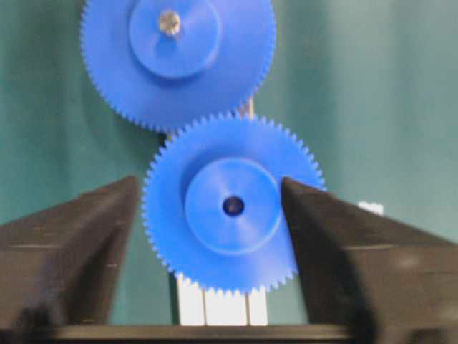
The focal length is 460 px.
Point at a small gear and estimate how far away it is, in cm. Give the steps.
Position in the image: (215, 222)
Opposite edges: (200, 286), (256, 116)
Size in pixels = sqrt((256 - 200)^2 + (286 - 116)^2) = 179 px
Real size ≈ 9.7 cm
Distance from the camera = focal length * real size / size in pixels = 460 * 9.7 / 179 = 24.9 cm
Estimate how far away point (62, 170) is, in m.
0.328
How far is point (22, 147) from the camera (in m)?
0.330
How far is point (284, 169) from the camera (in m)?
0.246
